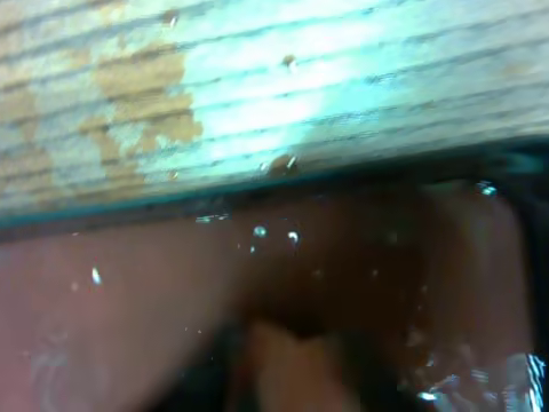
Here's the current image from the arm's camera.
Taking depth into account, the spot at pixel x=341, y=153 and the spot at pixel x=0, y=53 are 4.3 in apart.
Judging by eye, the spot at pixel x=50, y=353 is 4.6 in from the camera.
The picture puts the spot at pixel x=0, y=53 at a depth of 4.5 in.
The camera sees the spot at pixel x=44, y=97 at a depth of 4.5 in.
